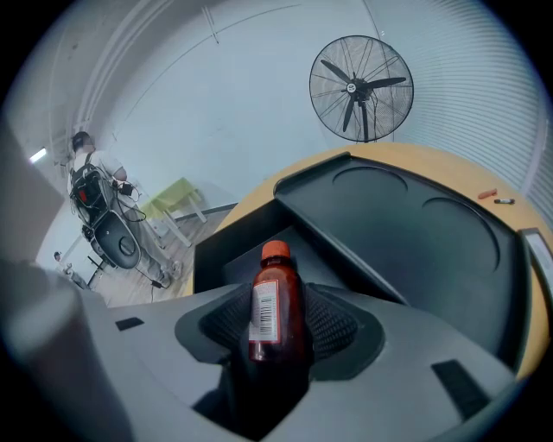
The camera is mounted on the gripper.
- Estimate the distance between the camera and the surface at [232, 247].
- ~17.5 cm
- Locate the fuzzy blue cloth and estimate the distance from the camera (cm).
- I can't spot any fuzzy blue cloth.
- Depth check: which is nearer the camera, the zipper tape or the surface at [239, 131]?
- The camera can't see the zipper tape from here.
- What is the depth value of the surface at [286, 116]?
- ~106.8 cm
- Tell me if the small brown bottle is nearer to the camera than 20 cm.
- yes
